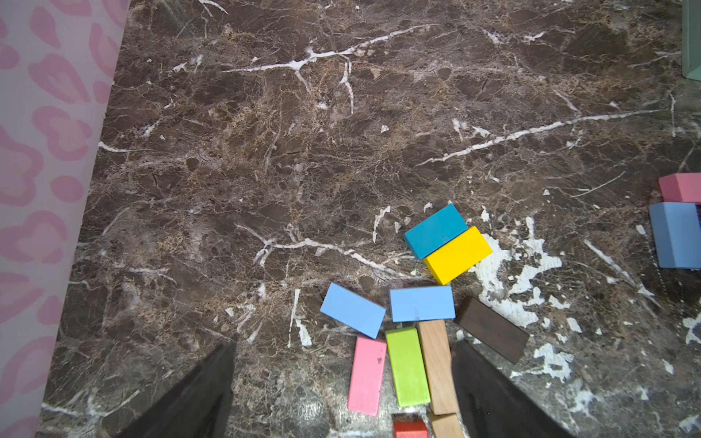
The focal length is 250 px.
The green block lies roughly 0.17 metres from the fingertips.
